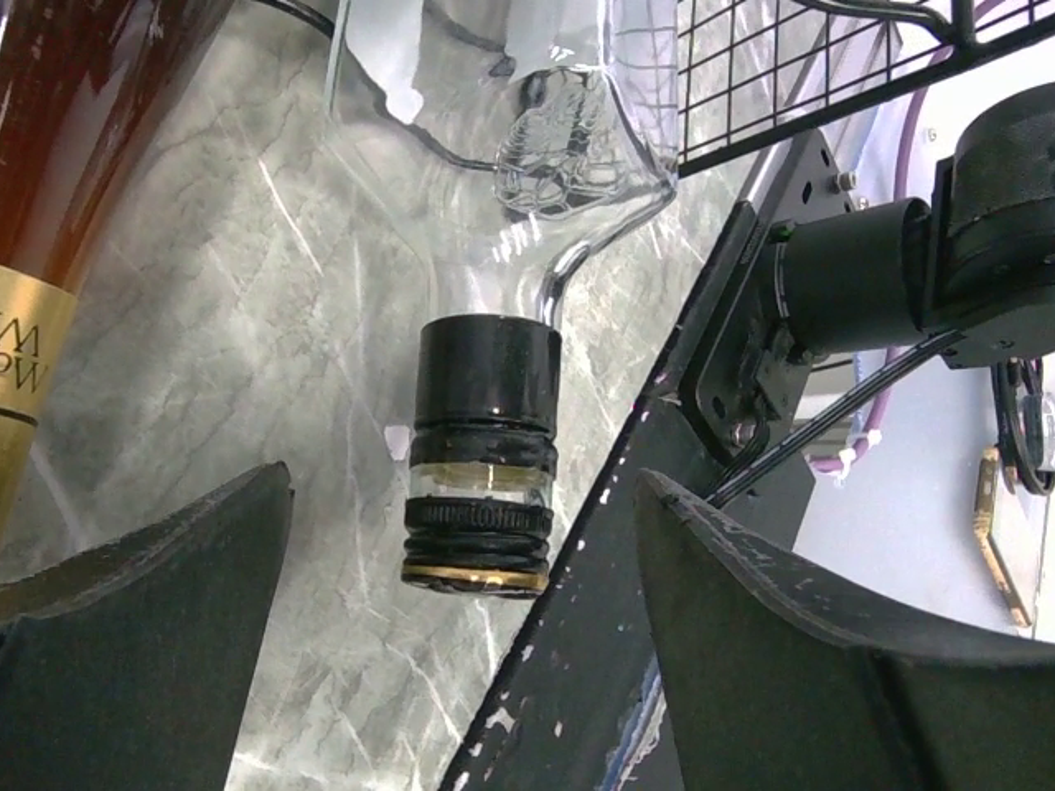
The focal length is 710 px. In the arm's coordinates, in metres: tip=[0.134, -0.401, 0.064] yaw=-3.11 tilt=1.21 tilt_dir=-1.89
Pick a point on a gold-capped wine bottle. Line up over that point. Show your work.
Gold-capped wine bottle: at (17, 91)
Spot straight below the gripper: (460, 483)
Error right in the picture ≈ -0.085 m
Error up in the picture ≈ 0.050 m
Picture right, in the arm's axes = (cos(yaw), sin(yaw)) = (cos(-3.11), sin(-3.11)) = (-1.000, -0.032)
Picture up, in the arm's axes = (-sin(yaw), cos(yaw)) = (0.032, -1.000)
Move = error right * picture right + error up * picture up = -0.085 * (-1.000, -0.032) + 0.050 * (0.032, -1.000) = (0.087, -0.047) m
New position = tip + move = (0.134, -0.401) + (0.087, -0.047) = (0.221, -0.448) m
Length of the move = sqrt(0.087^2 + (-0.047)^2) = 0.099 m
Lined up already (within 0.02 m)? 0.099 >= 0.02, so no
